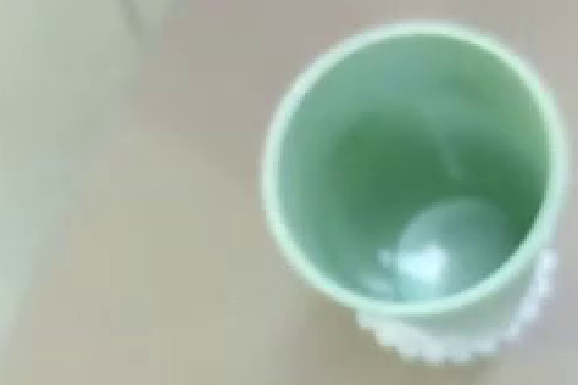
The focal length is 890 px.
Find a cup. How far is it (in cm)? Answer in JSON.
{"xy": [415, 166], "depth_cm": 34.7}
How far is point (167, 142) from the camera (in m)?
0.454
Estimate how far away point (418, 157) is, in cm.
34.2
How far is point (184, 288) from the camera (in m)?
0.440
